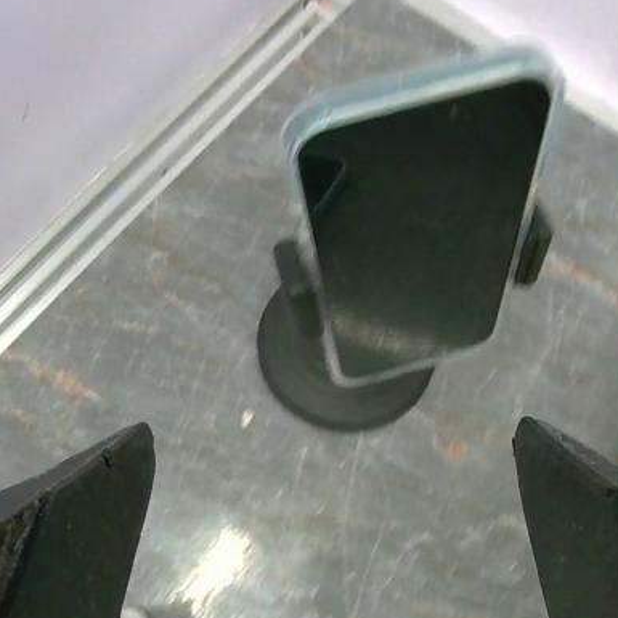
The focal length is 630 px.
[INFO] the pale blue case at x=421, y=233 left or right of hand: right
[INFO] the pale blue case at x=421, y=233 along-axis offset from fingertips: 3 inches
